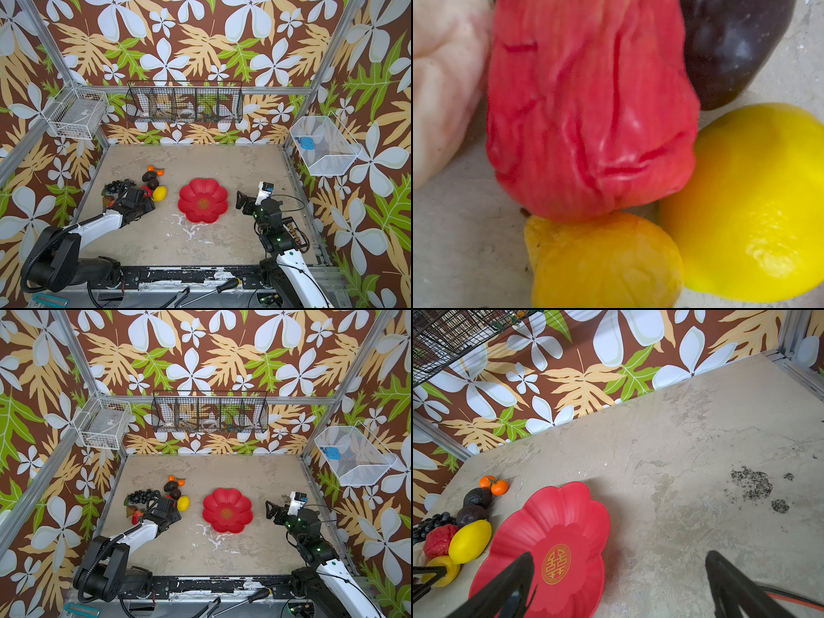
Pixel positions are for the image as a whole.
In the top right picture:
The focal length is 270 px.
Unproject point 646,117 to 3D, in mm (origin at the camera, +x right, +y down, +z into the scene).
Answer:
(6, -8, 67)

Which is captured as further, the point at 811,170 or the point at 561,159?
the point at 811,170

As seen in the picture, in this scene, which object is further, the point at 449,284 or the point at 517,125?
the point at 449,284

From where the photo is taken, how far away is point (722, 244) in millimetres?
98

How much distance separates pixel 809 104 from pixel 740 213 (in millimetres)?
137

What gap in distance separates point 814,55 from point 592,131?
20.5 centimetres

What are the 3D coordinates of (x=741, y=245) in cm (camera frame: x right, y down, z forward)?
(4.1, 3.0, 9.6)

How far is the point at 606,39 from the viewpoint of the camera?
6.0 cm

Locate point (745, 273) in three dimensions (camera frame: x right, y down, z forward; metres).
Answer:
(0.043, 0.039, 0.097)

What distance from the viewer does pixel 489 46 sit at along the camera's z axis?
3.28 inches

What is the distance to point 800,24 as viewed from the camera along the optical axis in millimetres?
202

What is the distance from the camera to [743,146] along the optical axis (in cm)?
10.6

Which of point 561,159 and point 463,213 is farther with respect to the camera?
point 463,213

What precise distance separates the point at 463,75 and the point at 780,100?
18.2 cm

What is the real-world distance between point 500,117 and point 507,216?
0.055 metres

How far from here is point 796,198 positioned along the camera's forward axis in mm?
95

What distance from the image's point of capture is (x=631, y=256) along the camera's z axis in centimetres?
7.5

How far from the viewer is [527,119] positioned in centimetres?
6.5

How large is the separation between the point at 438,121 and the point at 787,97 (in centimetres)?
19.7

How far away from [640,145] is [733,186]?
51 mm

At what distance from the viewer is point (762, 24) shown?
10.3cm
